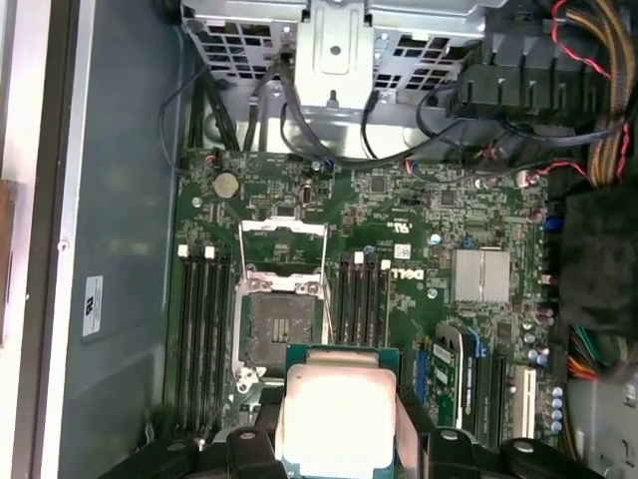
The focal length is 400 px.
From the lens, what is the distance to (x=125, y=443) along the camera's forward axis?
25.8cm

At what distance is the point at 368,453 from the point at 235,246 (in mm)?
205

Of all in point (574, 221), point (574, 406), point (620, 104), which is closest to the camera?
point (620, 104)

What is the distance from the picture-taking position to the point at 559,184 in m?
0.312

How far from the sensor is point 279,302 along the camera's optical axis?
315mm

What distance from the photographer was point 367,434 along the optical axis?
147mm

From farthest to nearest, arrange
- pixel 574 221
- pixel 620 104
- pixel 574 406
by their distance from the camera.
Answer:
pixel 574 406 > pixel 574 221 > pixel 620 104

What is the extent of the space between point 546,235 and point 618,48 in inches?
5.46

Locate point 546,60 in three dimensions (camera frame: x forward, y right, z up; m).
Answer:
(0.254, 0.149, 0.119)

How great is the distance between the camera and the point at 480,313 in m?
0.321

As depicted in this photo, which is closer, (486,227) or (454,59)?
(454,59)

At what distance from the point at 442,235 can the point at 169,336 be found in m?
0.234

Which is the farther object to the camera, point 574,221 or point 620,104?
point 574,221

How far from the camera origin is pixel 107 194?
0.215 meters

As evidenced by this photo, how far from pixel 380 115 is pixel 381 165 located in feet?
0.161

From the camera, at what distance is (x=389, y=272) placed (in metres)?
0.308

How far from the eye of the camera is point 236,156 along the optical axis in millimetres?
322

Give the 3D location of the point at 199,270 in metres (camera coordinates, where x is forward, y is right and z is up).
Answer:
(0.313, -0.093, -0.022)

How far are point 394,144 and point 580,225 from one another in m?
0.154

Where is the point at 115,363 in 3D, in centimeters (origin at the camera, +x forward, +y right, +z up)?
(23.6, -12.1, -7.2)

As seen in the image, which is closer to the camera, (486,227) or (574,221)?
(574,221)

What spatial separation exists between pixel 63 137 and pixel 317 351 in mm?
142

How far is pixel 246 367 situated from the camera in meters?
0.310
